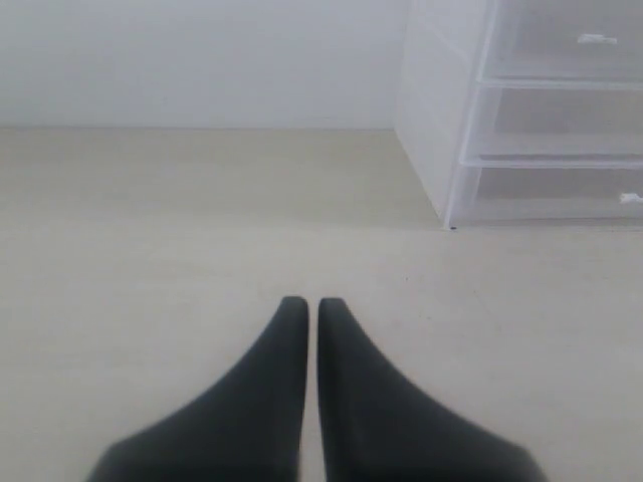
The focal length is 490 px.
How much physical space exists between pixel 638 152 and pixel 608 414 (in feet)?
0.882

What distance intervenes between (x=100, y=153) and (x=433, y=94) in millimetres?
399

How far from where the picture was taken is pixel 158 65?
623mm

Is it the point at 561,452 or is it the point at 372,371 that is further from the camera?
the point at 561,452

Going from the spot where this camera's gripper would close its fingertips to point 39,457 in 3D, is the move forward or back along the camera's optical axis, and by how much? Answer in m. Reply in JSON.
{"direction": "forward", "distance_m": 0.156}

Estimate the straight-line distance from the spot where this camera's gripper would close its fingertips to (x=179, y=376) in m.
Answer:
0.234

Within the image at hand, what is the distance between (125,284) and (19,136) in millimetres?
377

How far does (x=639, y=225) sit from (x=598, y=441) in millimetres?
275

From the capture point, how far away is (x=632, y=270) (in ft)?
1.392

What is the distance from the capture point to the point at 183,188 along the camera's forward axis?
0.533 meters

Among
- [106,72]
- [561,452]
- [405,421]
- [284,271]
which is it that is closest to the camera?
[405,421]

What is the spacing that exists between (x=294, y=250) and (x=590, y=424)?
0.824 ft

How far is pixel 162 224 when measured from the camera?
0.475 meters

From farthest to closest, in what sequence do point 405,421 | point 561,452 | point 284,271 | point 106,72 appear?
point 106,72
point 284,271
point 561,452
point 405,421

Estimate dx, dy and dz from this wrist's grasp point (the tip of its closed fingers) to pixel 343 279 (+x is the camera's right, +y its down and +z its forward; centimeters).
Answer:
(1.8, 1.8, 28.7)

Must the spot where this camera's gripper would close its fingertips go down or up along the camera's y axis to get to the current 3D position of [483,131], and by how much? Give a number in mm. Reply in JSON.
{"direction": "up", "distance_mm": 109}

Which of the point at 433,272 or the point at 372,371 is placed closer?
the point at 372,371

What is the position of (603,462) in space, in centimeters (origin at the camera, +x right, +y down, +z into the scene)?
(15.7, 13.5, 27.6)

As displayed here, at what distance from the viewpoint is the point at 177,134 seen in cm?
65.9

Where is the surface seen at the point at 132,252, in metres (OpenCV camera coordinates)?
(-0.164, 0.030, 0.436)

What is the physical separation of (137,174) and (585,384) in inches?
18.58

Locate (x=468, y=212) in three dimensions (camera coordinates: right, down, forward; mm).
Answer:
(143, -6, 476)

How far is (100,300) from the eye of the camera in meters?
0.383

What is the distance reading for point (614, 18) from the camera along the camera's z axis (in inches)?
15.47

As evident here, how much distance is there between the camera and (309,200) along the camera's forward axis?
516 millimetres

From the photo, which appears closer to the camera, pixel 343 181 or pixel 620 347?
pixel 620 347

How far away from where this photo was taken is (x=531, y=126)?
0.438 meters
